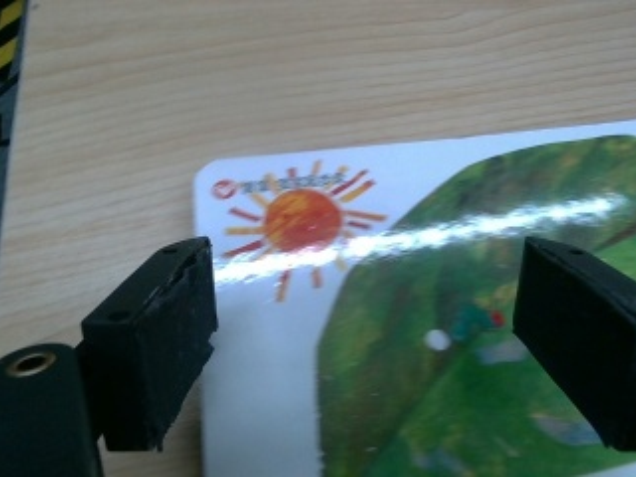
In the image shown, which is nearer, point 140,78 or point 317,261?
point 317,261

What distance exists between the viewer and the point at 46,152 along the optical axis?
14.9 centimetres

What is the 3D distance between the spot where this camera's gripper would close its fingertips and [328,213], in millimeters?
35

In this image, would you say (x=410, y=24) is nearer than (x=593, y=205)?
No

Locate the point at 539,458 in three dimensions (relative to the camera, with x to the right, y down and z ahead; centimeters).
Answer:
(6.1, 6.1, 11.7)

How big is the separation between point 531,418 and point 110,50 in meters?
0.199

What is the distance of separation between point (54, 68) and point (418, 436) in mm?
184

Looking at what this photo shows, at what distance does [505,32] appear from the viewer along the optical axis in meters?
0.194

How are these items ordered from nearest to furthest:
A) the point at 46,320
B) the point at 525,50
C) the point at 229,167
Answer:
the point at 46,320 < the point at 229,167 < the point at 525,50

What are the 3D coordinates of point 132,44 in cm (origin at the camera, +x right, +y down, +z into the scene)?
(-7.6, -7.9, 17.6)

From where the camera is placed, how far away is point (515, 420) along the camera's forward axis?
0.121 meters

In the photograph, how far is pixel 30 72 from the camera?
0.166 meters

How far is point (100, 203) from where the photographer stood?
0.141m

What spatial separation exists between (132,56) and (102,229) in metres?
0.079

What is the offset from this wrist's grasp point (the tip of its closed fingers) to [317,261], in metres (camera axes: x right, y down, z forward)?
(-0.011, 0.000, 0.023)

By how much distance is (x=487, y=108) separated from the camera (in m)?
0.170

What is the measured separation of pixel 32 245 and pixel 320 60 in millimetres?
125

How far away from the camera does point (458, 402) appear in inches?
4.85

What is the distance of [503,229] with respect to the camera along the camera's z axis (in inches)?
5.75

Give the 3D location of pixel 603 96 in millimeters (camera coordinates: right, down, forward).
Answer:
(120, -60, 178)

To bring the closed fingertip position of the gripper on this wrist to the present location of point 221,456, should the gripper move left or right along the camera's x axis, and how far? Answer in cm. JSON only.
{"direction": "left", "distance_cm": 3.7}

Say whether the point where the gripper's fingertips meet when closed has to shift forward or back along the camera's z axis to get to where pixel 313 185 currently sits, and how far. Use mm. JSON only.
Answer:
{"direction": "forward", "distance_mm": 35}

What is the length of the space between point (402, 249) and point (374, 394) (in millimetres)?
46

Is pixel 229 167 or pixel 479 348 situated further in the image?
pixel 229 167

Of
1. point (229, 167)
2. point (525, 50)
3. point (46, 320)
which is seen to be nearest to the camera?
point (46, 320)

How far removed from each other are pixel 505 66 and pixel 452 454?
154mm

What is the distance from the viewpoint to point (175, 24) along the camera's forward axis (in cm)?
18.3
